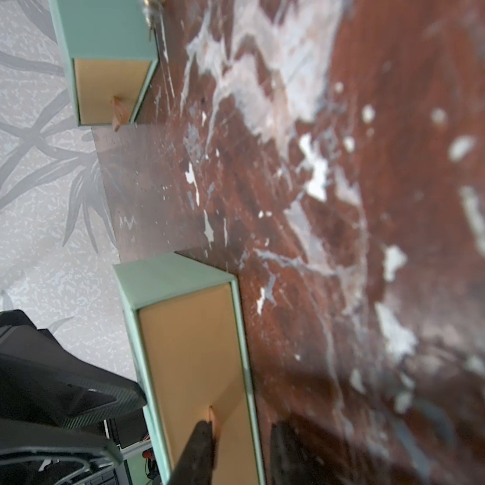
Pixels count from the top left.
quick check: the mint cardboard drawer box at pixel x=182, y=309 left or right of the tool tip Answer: The mint cardboard drawer box at pixel x=182, y=309? left.
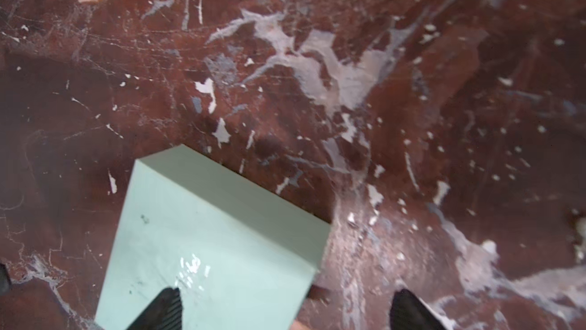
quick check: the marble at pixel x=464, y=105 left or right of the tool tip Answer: The marble at pixel x=464, y=105? right.
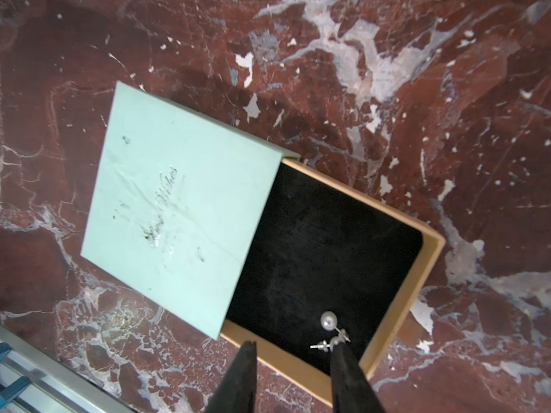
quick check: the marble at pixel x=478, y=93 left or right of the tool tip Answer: The marble at pixel x=478, y=93? right.
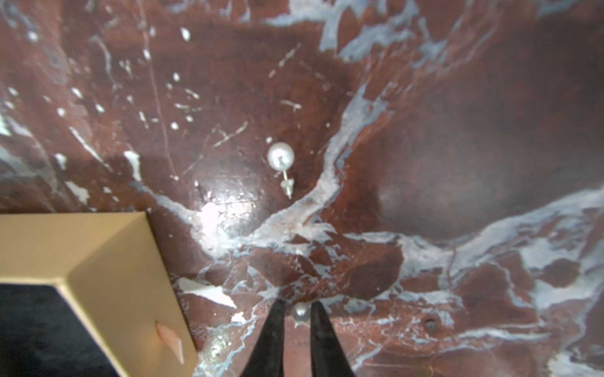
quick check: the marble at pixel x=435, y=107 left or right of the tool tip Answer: The marble at pixel x=435, y=107? right.
